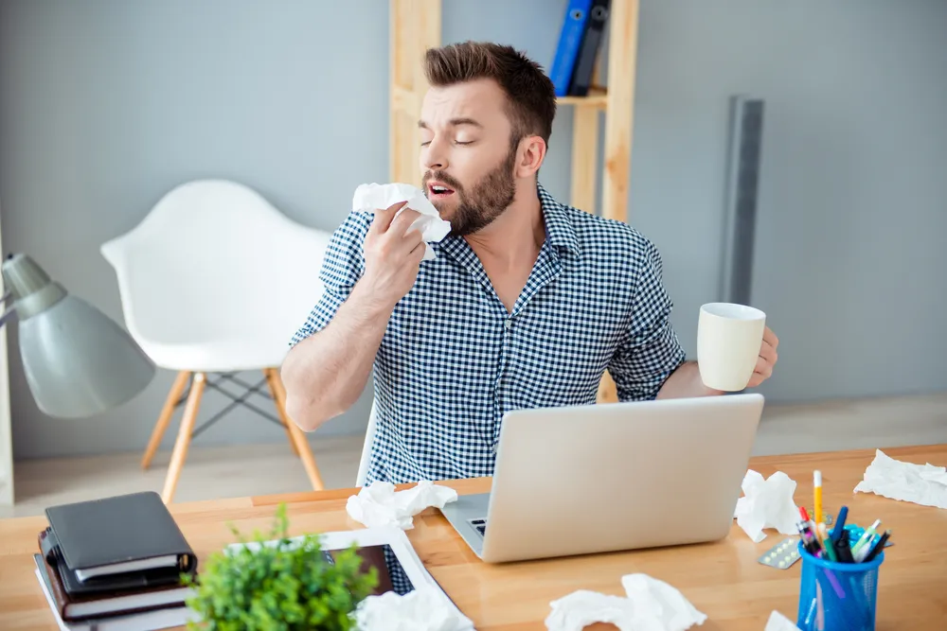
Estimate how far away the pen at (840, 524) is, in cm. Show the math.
Edge pixels: (846, 506), (834, 542)
Actual size parallel to the image plane ≈ 3.7 cm
Apparent size = sqrt((846 - 834)^2 + (542 - 506)^2) = 38 px
Focal length ≈ 1050 px
Distance from the camera = focal length * actual size / apparent size = 1050 * 3.7 / 38 = 102.2 cm
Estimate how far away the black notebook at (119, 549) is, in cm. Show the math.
Edge pixels: (43, 553), (182, 533)
Actual size parallel to the image plane ≈ 14.5 cm
Apparent size = sqrt((182 - 43)^2 + (553 - 533)^2) = 140 px
Distance from the camera = focal length * actual size / apparent size = 1050 * 14.5 / 140 = 108.8 cm
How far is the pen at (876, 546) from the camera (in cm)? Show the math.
Edge pixels: (890, 531), (863, 562)
Actual size parallel to the image plane ≈ 4.0 cm
Apparent size = sqrt((890 - 863)^2 + (562 - 531)^2) = 41 px
Distance from the camera = focal length * actual size / apparent size = 1050 * 4.0 / 41 = 102.4 cm
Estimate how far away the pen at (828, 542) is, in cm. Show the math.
Edge pixels: (820, 523), (832, 561)
Actual size parallel to the image plane ≈ 3.9 cm
Apparent size = sqrt((832 - 820)^2 + (561 - 523)^2) = 40 px
Distance from the camera = focal length * actual size / apparent size = 1050 * 3.9 / 40 = 102.4 cm
